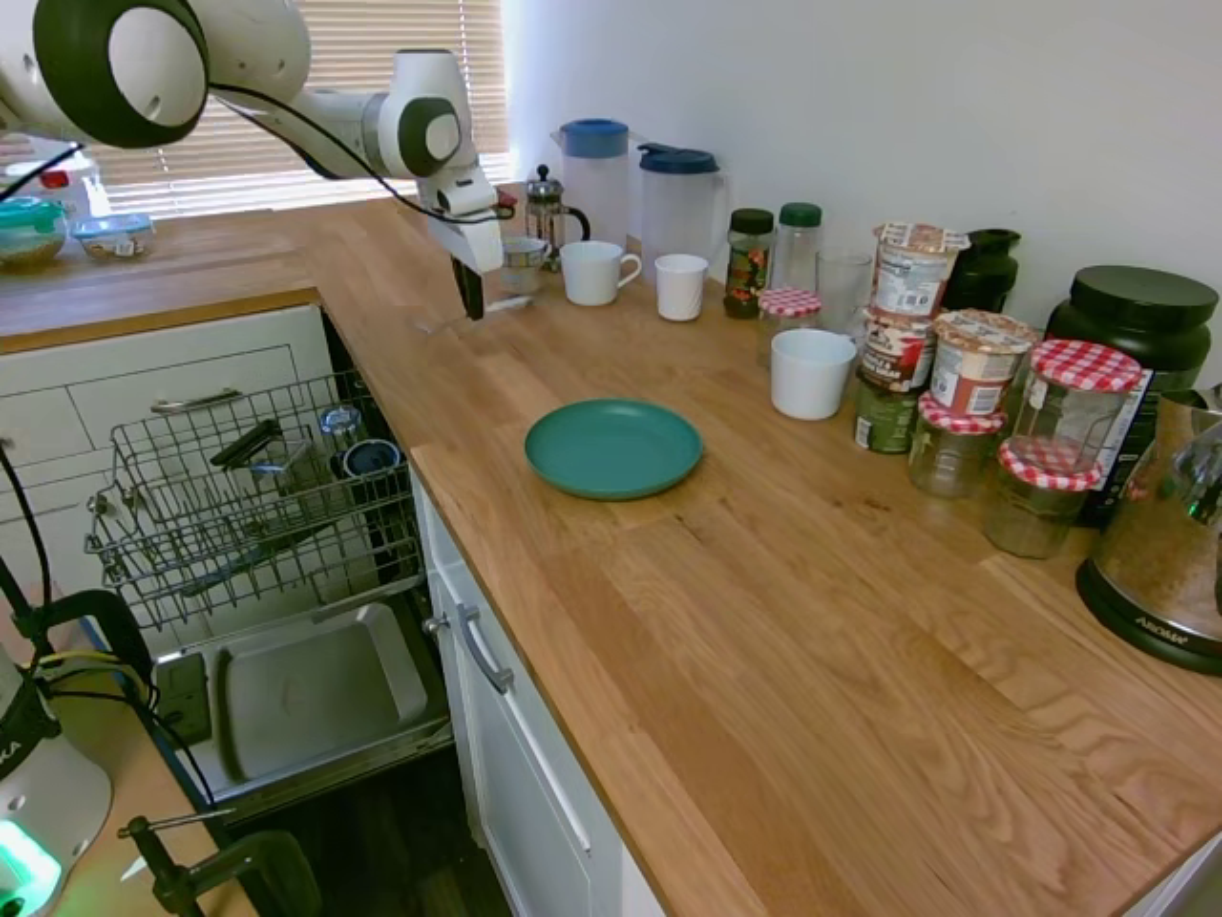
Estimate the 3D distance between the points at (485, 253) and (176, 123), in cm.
47.0
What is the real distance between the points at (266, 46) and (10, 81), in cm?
20.1
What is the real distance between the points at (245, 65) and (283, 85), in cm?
4.3
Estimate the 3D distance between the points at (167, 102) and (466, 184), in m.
0.476
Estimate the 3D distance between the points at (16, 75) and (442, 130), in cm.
45.4
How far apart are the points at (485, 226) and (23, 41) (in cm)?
53.0
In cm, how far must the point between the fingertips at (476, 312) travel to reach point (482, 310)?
1.2
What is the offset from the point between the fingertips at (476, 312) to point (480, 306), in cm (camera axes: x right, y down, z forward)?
0.8, -0.6, -1.4
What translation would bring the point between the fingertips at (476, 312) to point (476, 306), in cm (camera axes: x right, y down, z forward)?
0.3, -0.5, -1.7
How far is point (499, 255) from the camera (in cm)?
96.1
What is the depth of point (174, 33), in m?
0.478
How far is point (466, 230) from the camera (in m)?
0.929
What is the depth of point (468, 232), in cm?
93.1
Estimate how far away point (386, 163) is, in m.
0.844
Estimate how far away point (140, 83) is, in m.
0.467
